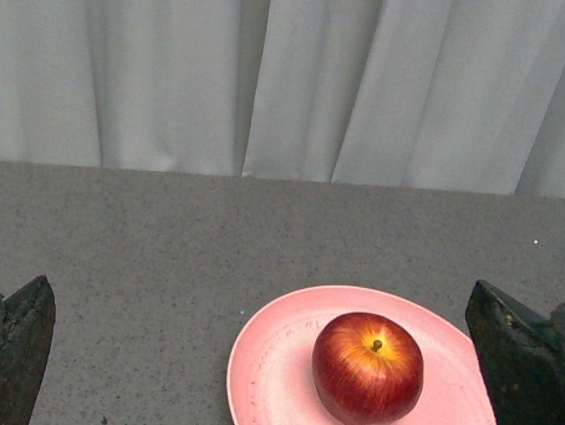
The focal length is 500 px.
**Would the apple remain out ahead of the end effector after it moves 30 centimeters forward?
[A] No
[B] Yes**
A

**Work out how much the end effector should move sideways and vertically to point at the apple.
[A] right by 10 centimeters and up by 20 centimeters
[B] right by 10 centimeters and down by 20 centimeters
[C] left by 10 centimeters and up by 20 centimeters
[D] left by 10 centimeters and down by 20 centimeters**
B

